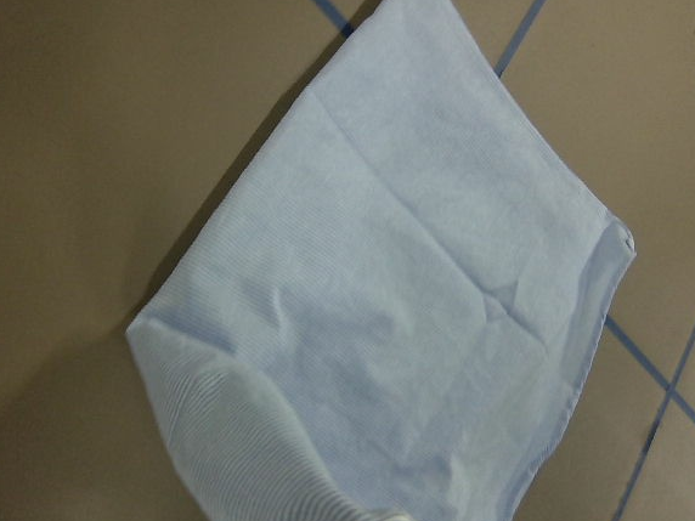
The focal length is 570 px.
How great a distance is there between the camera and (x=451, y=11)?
430mm

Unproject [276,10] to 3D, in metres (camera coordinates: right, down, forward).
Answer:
(-0.046, -0.161, 0.366)

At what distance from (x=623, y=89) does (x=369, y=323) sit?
36.2cm

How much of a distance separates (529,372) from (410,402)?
127mm

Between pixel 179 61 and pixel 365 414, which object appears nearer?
pixel 179 61

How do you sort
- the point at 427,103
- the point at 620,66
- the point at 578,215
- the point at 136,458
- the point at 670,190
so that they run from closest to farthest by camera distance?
the point at 136,458 → the point at 427,103 → the point at 578,215 → the point at 620,66 → the point at 670,190

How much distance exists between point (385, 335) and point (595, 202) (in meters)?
0.259

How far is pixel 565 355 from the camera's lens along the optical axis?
50.4 cm

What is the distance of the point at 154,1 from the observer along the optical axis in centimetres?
32.4

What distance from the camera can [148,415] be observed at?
0.323 metres

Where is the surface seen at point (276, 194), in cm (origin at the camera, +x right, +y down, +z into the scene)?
(-4.5, -4.2, 35.8)

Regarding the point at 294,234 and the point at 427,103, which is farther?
the point at 427,103

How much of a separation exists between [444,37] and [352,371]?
25.5 centimetres

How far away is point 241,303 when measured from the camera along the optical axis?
13.49 inches

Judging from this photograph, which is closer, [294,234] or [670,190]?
[294,234]

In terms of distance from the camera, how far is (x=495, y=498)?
46.8cm

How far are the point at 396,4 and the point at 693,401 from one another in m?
0.529

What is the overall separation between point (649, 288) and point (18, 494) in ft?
1.857

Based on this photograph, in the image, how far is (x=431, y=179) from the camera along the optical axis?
423 mm

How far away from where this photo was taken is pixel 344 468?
15.13 inches

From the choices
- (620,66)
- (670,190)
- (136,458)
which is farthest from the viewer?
(670,190)

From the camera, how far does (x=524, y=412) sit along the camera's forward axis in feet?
1.575

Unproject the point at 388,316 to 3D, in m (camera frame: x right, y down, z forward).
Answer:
(0.029, 0.040, 0.400)
